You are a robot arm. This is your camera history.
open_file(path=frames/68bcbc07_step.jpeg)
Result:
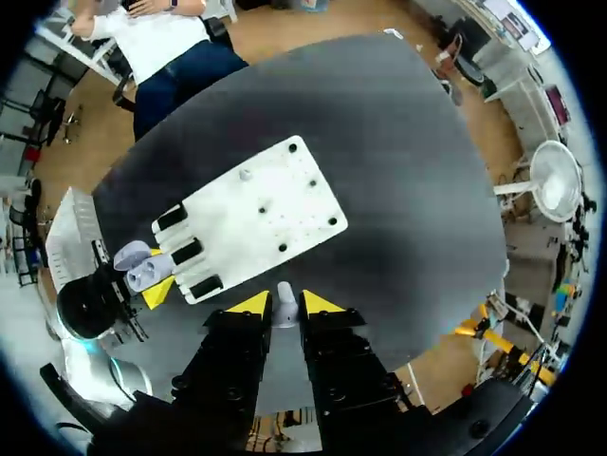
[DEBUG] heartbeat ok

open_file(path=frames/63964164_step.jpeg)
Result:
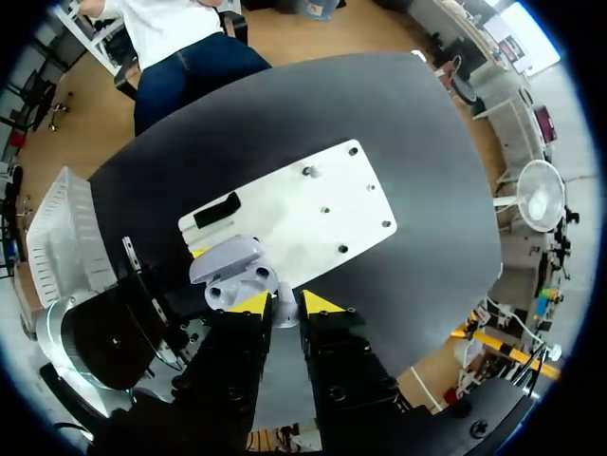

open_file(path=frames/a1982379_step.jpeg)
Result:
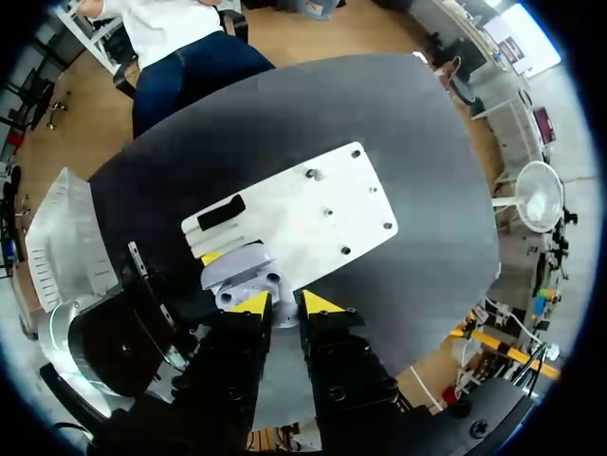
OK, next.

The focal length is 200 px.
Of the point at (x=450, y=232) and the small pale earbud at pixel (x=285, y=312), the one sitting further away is the point at (x=450, y=232).
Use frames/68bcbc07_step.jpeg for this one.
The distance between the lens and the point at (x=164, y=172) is 11.9 in.
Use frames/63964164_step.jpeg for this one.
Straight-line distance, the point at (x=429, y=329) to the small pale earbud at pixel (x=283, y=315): 15.7 in.
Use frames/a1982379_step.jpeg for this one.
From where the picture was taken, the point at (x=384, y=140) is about 11.9 in away.
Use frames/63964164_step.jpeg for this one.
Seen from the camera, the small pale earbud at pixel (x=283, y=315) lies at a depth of 4.1 in.
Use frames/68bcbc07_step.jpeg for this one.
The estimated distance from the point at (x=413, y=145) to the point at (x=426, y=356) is 31.2 in.
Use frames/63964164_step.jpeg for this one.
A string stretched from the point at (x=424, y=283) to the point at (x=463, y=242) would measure 5.6 in.
